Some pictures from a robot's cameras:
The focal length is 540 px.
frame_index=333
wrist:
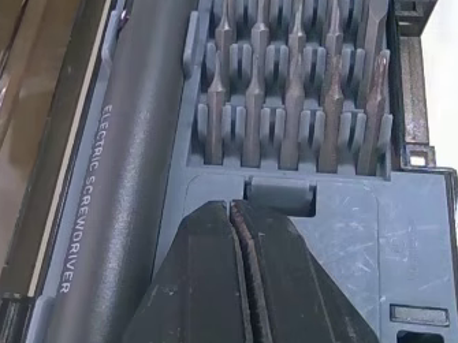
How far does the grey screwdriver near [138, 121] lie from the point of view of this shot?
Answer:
~0.110 metres
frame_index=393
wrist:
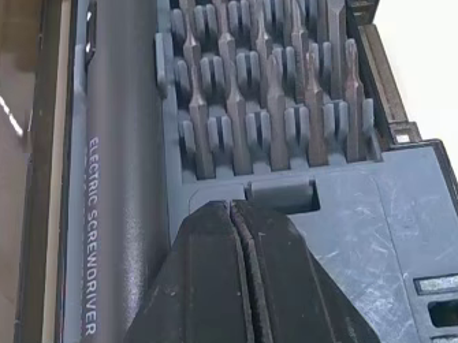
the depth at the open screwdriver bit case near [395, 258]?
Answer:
~0.100 metres
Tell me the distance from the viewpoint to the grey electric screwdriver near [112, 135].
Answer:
~0.106 metres
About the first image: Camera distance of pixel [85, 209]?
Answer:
~0.100 metres
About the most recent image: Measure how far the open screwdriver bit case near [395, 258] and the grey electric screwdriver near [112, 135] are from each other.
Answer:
~0.058 metres
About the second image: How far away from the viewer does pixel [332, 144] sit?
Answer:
~0.116 metres
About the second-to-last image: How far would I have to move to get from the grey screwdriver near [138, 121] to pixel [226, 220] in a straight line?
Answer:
~0.032 metres
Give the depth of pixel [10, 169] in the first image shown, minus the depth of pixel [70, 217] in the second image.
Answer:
0.026 metres
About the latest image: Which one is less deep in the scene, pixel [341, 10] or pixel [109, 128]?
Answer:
pixel [109, 128]
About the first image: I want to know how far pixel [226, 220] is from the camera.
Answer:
~0.091 metres
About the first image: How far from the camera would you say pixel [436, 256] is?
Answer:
~0.102 metres
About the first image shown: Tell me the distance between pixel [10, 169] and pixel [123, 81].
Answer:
~0.042 metres
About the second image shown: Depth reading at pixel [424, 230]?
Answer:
~0.103 metres
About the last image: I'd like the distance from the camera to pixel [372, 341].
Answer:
~0.064 metres
